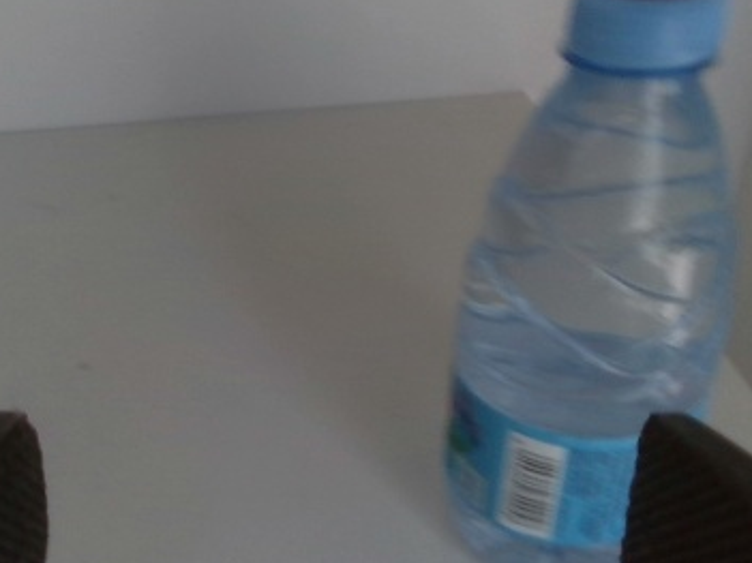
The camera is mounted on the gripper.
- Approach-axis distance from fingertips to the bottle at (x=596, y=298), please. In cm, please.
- ~11 cm
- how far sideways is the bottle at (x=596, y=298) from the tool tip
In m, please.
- 0.07 m to the right
